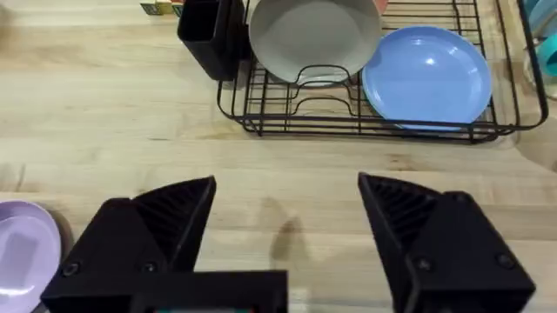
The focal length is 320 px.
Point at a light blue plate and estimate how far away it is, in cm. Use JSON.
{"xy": [427, 78], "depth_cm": 47.6}
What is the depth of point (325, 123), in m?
0.492
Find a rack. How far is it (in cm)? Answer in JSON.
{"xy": [349, 130], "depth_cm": 48.5}
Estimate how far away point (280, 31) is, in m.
0.445
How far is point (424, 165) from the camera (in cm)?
45.8
